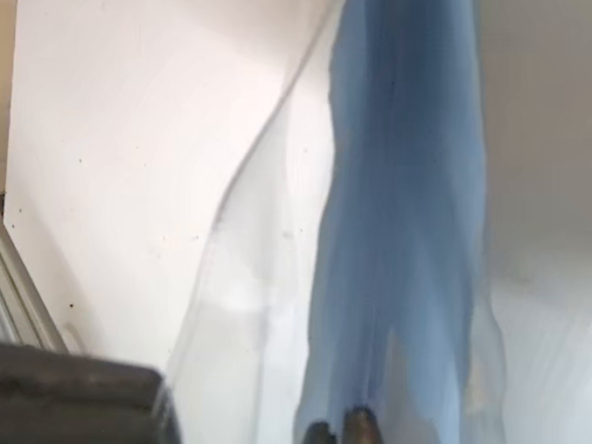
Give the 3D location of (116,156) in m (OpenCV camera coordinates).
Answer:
(-0.096, -0.035, 0.325)

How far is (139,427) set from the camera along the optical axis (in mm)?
77

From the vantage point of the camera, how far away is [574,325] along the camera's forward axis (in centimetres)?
13.0

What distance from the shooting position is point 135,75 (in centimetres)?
29.5

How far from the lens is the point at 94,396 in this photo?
0.079m

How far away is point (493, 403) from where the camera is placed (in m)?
0.150

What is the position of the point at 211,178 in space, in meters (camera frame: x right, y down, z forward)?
(-0.034, -0.018, 0.247)

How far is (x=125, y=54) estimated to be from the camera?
0.305 meters

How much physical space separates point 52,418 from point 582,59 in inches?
4.42

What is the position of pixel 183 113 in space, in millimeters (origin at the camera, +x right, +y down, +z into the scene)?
(-49, -46, 260)

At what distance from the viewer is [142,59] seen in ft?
0.948

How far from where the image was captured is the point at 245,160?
224mm

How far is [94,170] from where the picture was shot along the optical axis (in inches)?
13.90
